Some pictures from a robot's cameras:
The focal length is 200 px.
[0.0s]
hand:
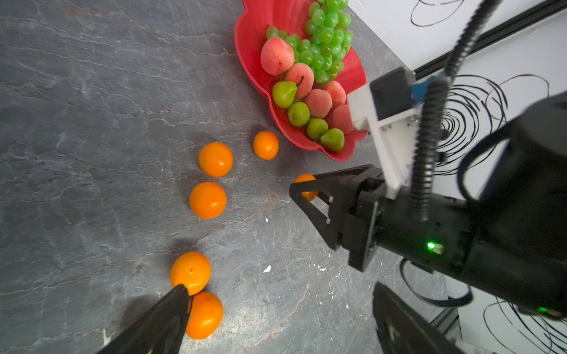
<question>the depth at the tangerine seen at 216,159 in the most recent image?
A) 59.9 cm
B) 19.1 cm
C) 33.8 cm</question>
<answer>B</answer>
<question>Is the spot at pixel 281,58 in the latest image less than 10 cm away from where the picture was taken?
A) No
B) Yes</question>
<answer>A</answer>
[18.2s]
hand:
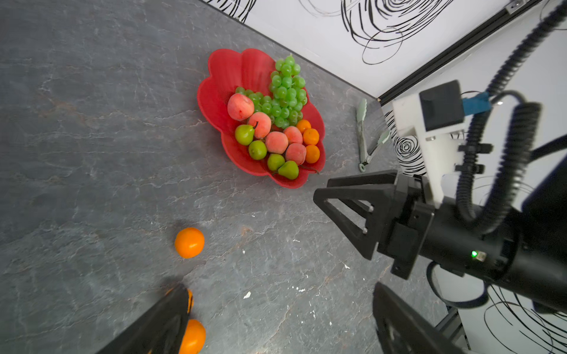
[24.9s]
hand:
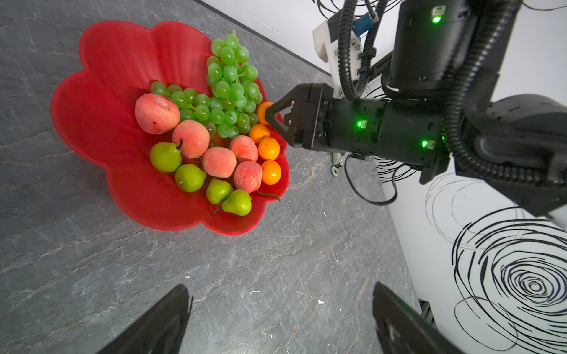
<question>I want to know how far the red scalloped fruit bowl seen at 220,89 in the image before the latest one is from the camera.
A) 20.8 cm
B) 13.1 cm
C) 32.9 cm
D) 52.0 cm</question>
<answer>C</answer>
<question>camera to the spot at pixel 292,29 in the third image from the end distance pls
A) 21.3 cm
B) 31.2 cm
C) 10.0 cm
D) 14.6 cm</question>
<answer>B</answer>
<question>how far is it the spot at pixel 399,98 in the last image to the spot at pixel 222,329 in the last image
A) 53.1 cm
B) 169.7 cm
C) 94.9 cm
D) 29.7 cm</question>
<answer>D</answer>
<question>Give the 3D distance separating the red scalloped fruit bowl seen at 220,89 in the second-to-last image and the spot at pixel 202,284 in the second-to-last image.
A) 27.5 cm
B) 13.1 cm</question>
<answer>A</answer>
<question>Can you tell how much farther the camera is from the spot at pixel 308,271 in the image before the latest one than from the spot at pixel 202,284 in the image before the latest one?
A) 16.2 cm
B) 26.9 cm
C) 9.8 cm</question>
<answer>C</answer>
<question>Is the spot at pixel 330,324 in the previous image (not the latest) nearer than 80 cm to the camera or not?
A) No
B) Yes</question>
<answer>B</answer>
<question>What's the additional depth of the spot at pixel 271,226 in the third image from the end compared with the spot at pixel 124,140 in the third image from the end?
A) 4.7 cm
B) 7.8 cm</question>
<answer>B</answer>
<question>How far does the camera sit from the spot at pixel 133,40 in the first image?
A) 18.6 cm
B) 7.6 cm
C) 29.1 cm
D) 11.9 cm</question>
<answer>A</answer>
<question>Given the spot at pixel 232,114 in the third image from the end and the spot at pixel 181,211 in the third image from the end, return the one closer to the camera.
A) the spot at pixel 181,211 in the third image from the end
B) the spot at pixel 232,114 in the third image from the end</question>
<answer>A</answer>
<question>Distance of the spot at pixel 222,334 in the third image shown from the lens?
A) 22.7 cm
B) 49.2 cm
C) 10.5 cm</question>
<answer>A</answer>
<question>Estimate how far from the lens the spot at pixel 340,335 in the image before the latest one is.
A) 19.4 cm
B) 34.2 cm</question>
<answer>B</answer>
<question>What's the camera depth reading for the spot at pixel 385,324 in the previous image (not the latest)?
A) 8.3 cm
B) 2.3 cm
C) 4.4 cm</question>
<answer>A</answer>
